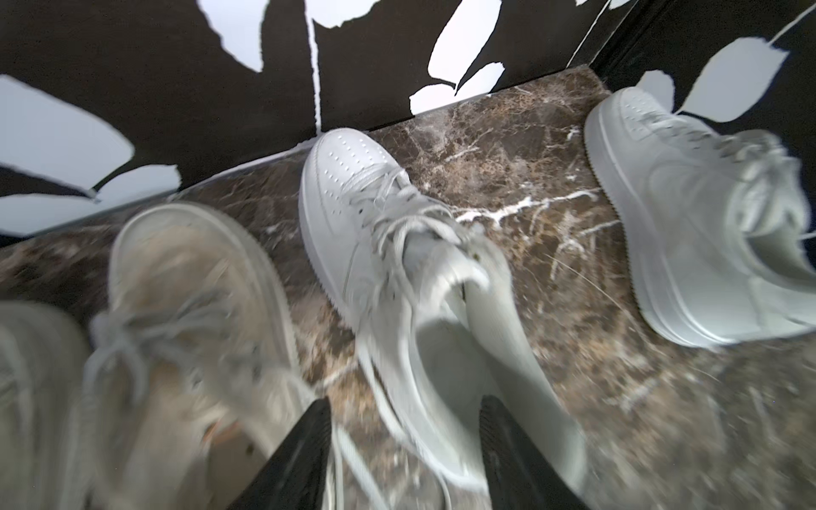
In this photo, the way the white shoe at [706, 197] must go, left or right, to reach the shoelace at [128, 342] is left.
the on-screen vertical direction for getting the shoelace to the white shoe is up
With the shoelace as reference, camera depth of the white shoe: farther.
